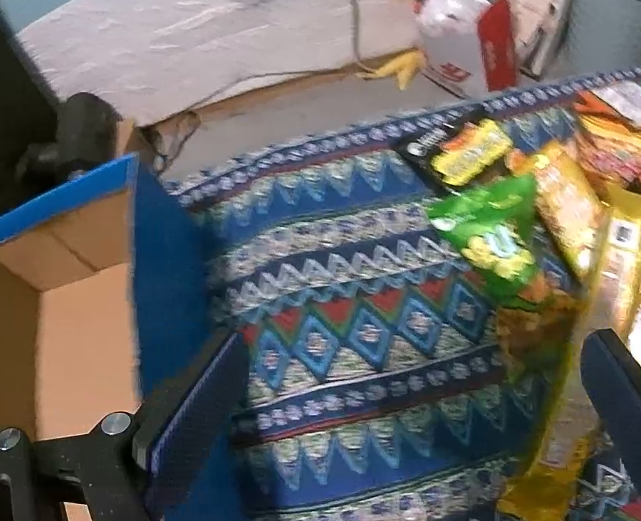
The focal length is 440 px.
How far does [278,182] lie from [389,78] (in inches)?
26.90

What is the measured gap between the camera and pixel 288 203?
0.35 m

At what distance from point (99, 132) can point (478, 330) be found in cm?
86.2

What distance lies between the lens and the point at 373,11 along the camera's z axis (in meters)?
0.81

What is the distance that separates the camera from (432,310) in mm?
301

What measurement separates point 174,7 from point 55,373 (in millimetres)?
711

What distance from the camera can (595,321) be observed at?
212 millimetres

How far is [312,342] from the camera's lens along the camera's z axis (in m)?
0.29

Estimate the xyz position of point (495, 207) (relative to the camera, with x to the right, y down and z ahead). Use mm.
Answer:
(112, -33, 265)

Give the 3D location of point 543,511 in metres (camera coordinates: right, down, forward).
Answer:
(0.122, 0.157, 0.206)

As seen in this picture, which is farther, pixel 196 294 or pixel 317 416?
pixel 196 294

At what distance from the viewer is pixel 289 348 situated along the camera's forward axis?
0.971 ft

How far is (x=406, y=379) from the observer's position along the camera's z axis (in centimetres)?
28.0

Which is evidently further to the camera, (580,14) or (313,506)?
(580,14)

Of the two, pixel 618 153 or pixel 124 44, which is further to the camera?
pixel 124 44

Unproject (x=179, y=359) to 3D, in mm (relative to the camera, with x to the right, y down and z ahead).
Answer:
(-90, 62, 259)

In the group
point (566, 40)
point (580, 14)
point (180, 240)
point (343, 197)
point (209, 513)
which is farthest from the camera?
point (566, 40)

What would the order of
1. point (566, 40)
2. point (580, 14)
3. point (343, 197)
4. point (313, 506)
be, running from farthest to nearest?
point (566, 40) > point (580, 14) > point (343, 197) > point (313, 506)

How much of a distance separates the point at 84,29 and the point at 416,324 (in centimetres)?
88.1

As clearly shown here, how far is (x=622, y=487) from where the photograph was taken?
20.4 centimetres

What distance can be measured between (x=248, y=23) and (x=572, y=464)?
90.2 centimetres

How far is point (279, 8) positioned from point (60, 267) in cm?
67.4

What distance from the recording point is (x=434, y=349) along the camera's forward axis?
288 mm
